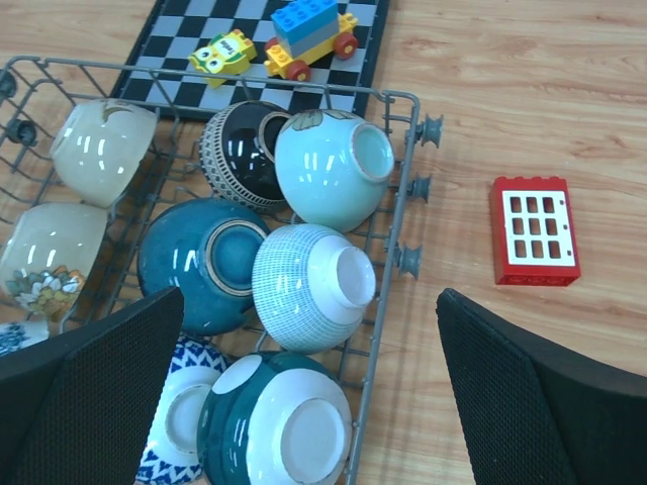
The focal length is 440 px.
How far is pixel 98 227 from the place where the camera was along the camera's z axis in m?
0.39

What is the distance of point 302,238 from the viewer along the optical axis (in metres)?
0.34

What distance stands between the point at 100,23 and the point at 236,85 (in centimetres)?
27.2

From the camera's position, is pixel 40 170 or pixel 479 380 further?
pixel 40 170

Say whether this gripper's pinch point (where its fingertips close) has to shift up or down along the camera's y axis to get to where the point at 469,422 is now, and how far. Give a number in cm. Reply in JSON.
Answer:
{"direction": "down", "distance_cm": 3.1}

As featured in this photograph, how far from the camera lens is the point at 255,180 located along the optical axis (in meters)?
0.39

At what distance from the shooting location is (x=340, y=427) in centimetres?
30.4

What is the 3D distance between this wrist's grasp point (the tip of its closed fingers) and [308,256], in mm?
181

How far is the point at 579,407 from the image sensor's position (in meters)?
0.07

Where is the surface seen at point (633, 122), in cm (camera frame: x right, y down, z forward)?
(32.6, -12.6, 45.0)

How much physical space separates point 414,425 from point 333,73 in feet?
1.25

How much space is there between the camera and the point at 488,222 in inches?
16.83

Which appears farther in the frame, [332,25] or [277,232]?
[332,25]

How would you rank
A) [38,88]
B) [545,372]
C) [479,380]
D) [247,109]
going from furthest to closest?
[38,88], [247,109], [479,380], [545,372]

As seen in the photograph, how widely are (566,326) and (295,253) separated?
0.820 feet

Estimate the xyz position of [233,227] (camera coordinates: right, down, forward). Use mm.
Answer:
(-71, -12, 343)

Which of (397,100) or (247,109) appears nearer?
(247,109)

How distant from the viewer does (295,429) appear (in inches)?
11.11

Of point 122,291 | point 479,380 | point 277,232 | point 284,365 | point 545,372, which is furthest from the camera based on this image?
point 122,291

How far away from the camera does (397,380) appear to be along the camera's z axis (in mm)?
382

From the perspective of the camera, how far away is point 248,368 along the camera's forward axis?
0.31 meters

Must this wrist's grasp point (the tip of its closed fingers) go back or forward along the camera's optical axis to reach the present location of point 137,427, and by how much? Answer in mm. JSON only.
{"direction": "back", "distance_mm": 34}

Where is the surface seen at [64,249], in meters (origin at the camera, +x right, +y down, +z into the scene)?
(-0.219, 0.005, 0.366)

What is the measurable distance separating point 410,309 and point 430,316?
0.02m

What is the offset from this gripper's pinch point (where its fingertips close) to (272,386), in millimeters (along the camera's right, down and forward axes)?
(-29, 78, 142)

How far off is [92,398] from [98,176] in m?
0.36

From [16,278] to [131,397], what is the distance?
32.0 centimetres
